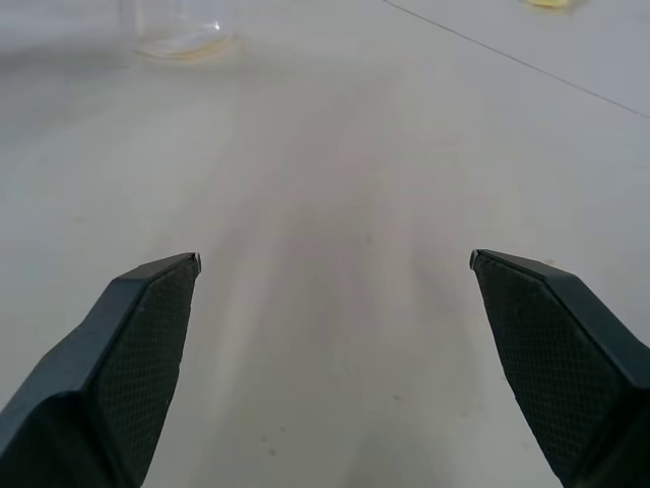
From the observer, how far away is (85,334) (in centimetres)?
6.2

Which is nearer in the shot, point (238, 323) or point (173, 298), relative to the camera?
point (173, 298)

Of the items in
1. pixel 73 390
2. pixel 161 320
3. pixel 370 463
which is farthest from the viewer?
pixel 370 463

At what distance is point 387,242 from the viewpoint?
187 millimetres

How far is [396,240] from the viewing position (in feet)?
0.618

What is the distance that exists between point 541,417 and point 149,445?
0.071 metres

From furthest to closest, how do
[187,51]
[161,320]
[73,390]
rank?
[187,51], [161,320], [73,390]

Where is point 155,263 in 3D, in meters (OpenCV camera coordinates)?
(-0.037, 0.004, 0.090)

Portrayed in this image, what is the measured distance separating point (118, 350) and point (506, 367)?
0.076 metres

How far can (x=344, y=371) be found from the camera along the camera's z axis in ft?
0.454

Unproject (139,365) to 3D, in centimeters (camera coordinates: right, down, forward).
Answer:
(-3.0, 2.0, 6.7)

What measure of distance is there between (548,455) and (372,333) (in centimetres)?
8.3

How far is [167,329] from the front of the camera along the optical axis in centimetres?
7.8

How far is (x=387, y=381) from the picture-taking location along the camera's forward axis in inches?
5.16

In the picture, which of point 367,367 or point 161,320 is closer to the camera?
point 161,320

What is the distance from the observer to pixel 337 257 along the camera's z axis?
18.0 centimetres

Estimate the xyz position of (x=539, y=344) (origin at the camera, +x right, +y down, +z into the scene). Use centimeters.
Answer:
(4.1, 1.8, 7.3)

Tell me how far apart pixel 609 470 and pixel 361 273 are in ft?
0.390

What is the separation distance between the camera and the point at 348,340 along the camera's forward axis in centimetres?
14.9

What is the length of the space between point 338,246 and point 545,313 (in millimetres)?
119

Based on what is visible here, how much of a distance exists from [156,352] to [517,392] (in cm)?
7.1

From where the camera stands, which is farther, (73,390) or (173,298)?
(173,298)

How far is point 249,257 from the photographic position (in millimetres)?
178
